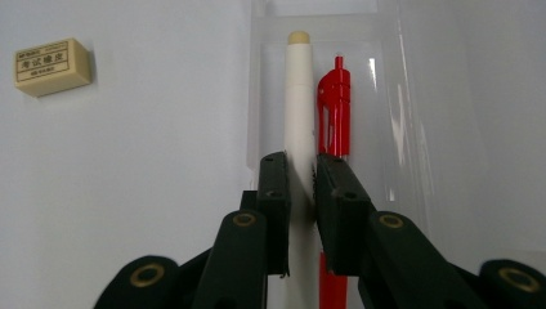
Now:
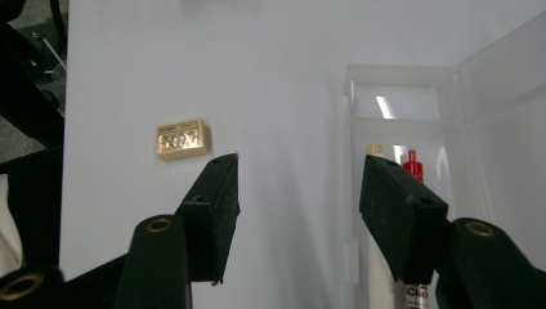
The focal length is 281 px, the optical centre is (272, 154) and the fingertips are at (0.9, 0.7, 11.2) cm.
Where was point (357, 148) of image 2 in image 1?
[272, 57]
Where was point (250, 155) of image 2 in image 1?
[142, 79]
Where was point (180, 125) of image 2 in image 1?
[45, 48]
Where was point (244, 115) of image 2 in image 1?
[134, 33]
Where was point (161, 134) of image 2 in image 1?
[20, 61]
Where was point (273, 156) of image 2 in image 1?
[170, 79]
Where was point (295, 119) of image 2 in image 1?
[197, 31]
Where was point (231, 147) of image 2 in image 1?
[120, 74]
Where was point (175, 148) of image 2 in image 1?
[40, 77]
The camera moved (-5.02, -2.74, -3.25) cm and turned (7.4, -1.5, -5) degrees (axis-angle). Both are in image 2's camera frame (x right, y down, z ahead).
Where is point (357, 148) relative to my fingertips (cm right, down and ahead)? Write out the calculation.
Match in image 1: (272, 57)
Lens distortion: small
With the camera's turn undone = (272, 57) rotated by (-7.4, 1.5, 5) degrees = (286, 97)
Disparity in x = 286 - 357 = -71 px
Pixels from centre = 286 - 272 = 14 px
Depth = (focal length * move right - pixels from centre * move ahead) / disparity = (281 * (-5.02) - 14 * (-3.25)) / (-71) = (-1410.62 - (-45.5)) / (-71) = -1365.12 / (-71) = 19.2 cm
Right of the camera = (x - centre x) * depth / focal length = (357 - 272) * 19.2 / 281 = 5.8 cm
Down from the camera = (y - centre y) * depth / focal length = (148 - 154) * 19.2 / 281 = -0.4 cm
From the fingertips = (right, down, depth) - fingertips = (5.8, -0.4, 19.2) - (0.9, 0.7, 11.2) = (4.9, -1.1, 8.0) cm
Between the fingers? no
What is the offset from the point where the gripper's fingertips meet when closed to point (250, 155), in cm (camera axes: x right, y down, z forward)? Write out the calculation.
Match in image 1: (142, 79)
Lens distortion: small
With the camera's turn undone = (142, 79) rotated by (-7.4, 1.5, 5) degrees = (159, 107)
Disparity in x = 159 - 250 = -91 px
Pixels from centre = 159 - 272 = -113 px
Depth = (focal length * move right - pixels from centre * move ahead) / disparity = (281 * (-5.02) - (-113) * (-3.25)) / (-91) = (-1410.62 - 367.25) / (-91) = -1777.87 / (-91) = 19.5 cm
Right of the camera = (x - centre x) * depth / focal length = (250 - 272) * 19.5 / 281 = -1.5 cm
Down from the camera = (y - centre y) * depth / focal length = (155 - 154) * 19.5 / 281 = 0.1 cm
From the fingertips = (right, down, depth) - fingertips = (-1.5, 0.1, 19.5) - (0.9, 0.7, 11.2) = (-2.4, -0.6, 8.3) cm
Between the fingers? no
